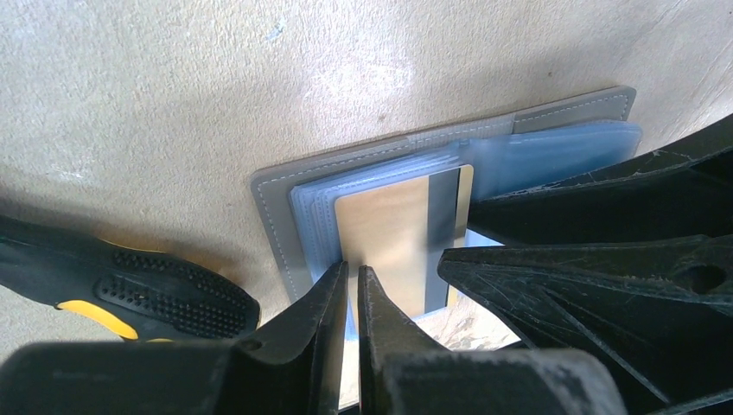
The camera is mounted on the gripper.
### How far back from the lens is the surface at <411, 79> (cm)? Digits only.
12.4

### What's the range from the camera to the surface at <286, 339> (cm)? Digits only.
7.5

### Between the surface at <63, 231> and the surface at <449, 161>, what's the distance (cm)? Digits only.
12.6

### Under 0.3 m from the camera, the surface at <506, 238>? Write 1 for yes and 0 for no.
1

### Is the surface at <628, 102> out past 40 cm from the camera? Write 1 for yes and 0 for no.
0

